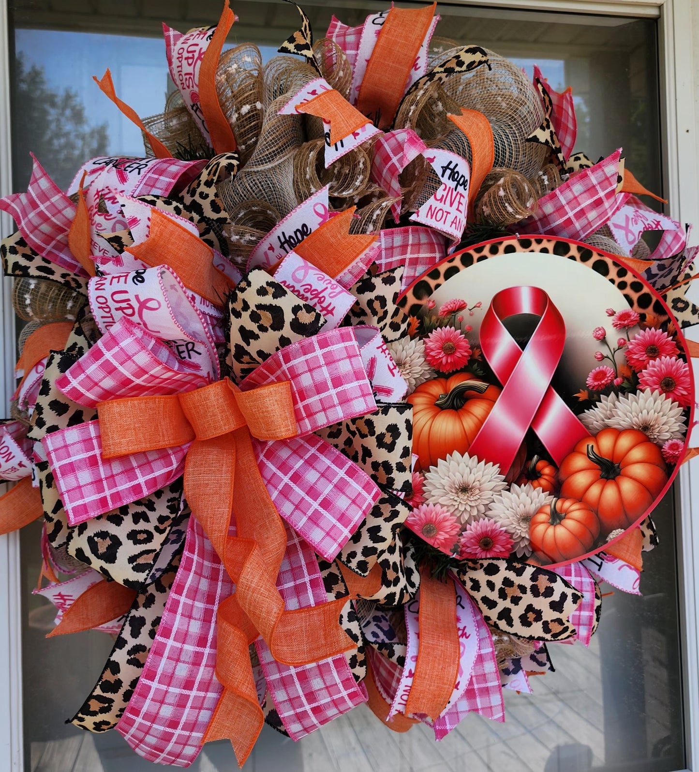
Query: If you measured the orange ribbon at column 252, row 541 with a tape, what would you get along its longest side? Round it.
Result: It comes to about 31 cm.
Query: I need the width of the pink plaid ribbon at column 315, row 678. Round it.
Result: About 8 cm, judging by the image.
Query: What's the distance to the black and tan animal print fabric at column 126, row 659 from the camera position? Round it.
Result: About 77 cm.
Query: Depth reading at the pink plaid ribbon at column 315, row 678? Round it.
Result: I'd say 79 cm.
